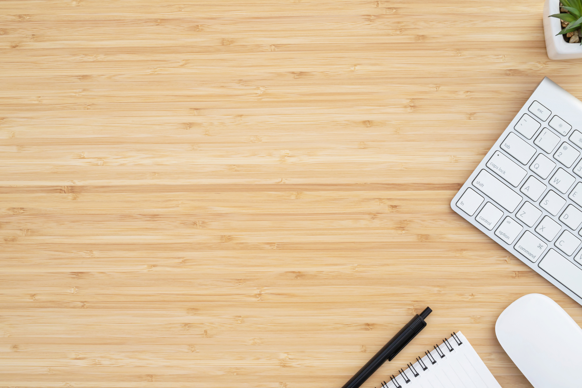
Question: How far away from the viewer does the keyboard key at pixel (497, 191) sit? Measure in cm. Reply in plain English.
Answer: From the lens, the keyboard key at pixel (497, 191) is about 32.5 centimetres away.

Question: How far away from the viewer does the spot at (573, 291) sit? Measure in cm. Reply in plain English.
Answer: From the lens, the spot at (573, 291) is about 32.1 centimetres away.

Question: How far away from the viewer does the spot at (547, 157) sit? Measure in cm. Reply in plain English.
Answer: From the lens, the spot at (547, 157) is about 32.4 centimetres away.

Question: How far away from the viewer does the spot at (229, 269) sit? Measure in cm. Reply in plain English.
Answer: From the lens, the spot at (229, 269) is about 33.7 centimetres away.

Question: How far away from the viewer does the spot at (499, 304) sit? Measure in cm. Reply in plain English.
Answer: From the lens, the spot at (499, 304) is about 33.1 centimetres away.

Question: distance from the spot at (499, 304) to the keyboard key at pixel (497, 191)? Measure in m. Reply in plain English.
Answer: From the spot at (499, 304) to the keyboard key at pixel (497, 191) it is 0.090 metres.

